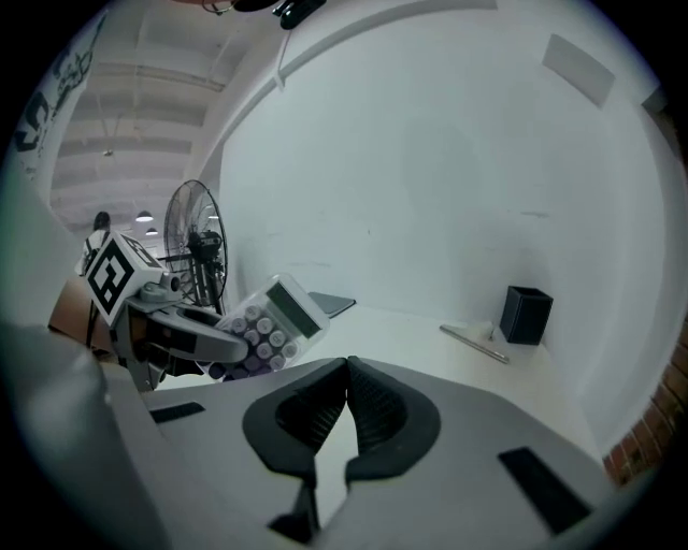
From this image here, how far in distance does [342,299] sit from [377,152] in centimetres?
53.9

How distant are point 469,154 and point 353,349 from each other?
1.963ft

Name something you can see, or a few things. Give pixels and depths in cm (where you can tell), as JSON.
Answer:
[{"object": "fan", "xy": [192, 254]}, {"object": "calculator", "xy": [263, 321], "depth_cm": 15.8}]

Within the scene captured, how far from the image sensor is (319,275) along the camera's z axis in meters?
0.688

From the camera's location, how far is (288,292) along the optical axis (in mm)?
175

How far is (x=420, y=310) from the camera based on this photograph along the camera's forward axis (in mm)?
473

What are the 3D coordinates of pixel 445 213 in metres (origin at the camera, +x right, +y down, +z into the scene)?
(0.275, -0.169, 0.391)

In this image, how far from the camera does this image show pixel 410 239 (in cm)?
46.0

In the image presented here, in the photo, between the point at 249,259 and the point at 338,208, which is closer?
the point at 338,208

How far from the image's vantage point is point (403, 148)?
415mm

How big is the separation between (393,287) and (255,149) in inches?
49.06

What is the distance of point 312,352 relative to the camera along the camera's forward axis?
341 millimetres

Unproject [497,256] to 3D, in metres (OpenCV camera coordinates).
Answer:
(0.397, -0.048, 0.333)

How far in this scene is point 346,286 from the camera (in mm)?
616

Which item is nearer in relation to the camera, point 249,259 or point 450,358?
point 450,358

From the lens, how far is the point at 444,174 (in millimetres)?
371

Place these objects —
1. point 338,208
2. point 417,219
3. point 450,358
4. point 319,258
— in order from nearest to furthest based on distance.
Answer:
point 450,358
point 417,219
point 338,208
point 319,258

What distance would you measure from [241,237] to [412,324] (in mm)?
1260
